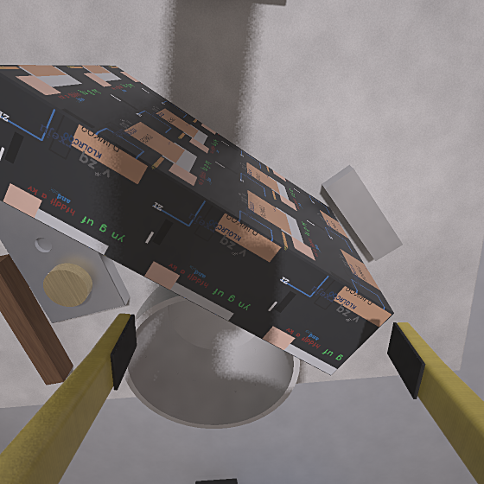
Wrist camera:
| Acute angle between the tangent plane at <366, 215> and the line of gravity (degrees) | 90° |
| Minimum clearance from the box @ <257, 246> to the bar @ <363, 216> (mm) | 5 mm |
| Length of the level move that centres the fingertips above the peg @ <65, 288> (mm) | 152 mm |
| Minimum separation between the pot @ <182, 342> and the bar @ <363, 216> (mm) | 73 mm |
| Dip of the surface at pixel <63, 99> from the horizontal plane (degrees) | 90° |
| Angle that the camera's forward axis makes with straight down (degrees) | 25° |
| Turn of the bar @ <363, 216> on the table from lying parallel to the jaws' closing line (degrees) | 50° |
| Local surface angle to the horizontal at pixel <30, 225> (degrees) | 0° |
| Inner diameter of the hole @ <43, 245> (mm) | 12 mm |
